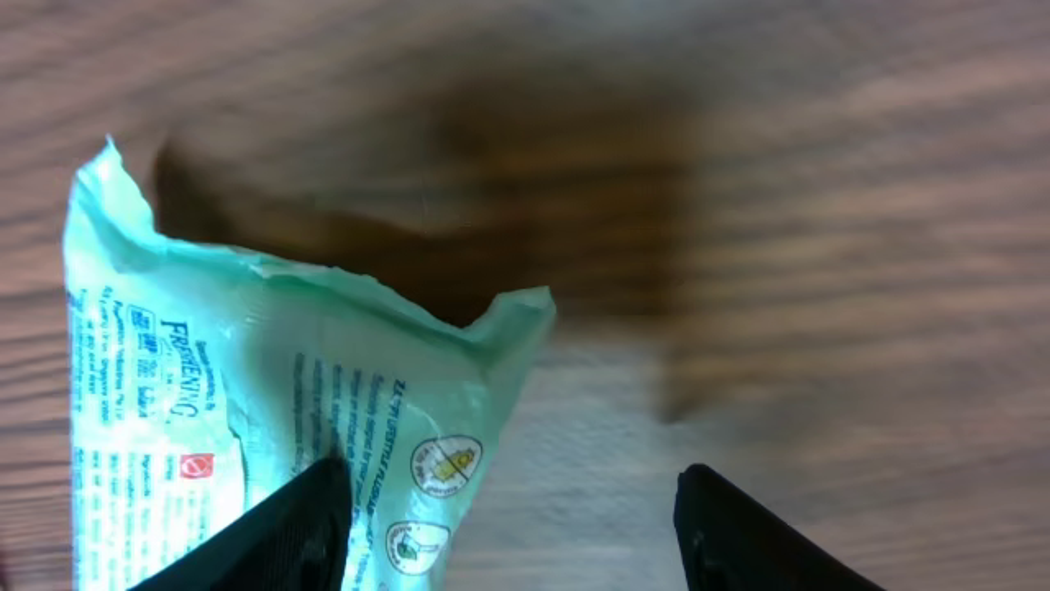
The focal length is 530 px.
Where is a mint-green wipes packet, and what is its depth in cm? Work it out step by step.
Location: (256, 361)
Opposite edges: (70, 357), (475, 493)
Size in the image = √((475 - 70)² + (493 - 357)²) = 427 px
Actual size ≈ 7.2 cm
Depth = focal length · actual size / size in the image = 530 · 7.2 / 427 = 8.9 cm
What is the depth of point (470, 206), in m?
0.095
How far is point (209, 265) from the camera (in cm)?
8.5
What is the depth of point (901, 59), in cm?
8.3
